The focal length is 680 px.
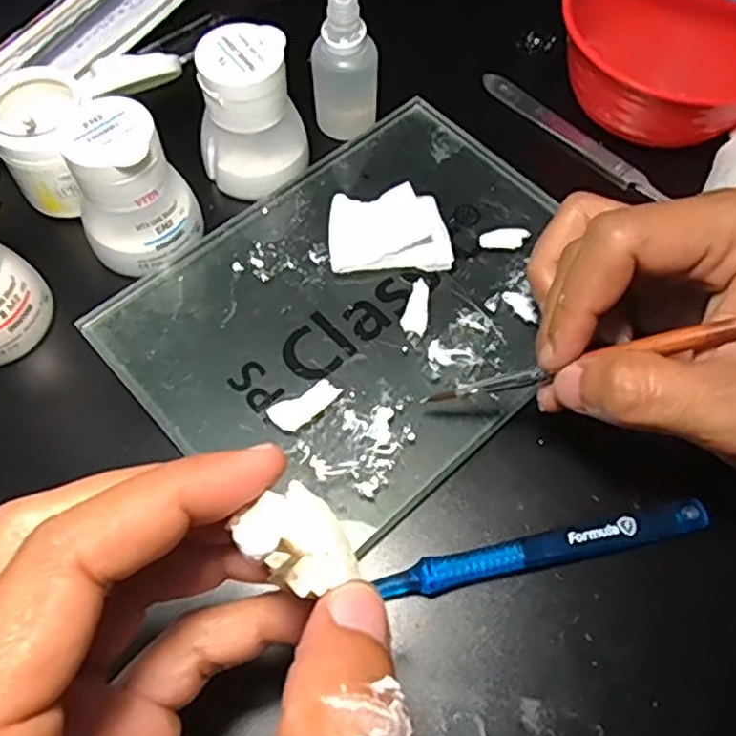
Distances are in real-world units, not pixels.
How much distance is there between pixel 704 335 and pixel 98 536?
0.178 metres

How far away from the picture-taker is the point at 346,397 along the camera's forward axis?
266mm

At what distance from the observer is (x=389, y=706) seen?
0.351 feet

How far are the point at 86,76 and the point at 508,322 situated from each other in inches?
8.14

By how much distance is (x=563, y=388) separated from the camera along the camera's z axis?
224mm

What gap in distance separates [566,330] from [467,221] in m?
0.111

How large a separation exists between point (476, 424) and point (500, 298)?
5.7cm

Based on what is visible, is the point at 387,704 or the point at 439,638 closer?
the point at 387,704

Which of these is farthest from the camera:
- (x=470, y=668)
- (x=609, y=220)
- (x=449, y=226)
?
(x=449, y=226)

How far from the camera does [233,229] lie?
0.307 meters

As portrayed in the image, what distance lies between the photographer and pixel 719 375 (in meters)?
0.195

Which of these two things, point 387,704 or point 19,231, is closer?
point 387,704

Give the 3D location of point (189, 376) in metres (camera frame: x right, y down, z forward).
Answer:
(-0.073, 0.003, 0.275)

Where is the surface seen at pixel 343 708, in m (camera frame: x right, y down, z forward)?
(-0.004, 0.053, 0.104)

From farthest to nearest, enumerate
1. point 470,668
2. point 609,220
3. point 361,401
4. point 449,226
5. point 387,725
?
point 449,226 → point 361,401 → point 470,668 → point 609,220 → point 387,725

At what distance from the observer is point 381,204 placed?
30.1 cm

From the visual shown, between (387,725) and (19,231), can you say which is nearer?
(387,725)

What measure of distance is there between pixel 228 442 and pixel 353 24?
189mm

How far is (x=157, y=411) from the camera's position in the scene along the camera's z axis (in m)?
0.268

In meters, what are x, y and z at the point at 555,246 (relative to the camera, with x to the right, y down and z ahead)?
(0.069, -0.045, 0.249)

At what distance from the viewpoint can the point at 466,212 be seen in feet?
1.031

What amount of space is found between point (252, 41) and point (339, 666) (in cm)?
25.6

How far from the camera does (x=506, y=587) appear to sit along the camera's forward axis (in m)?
0.244
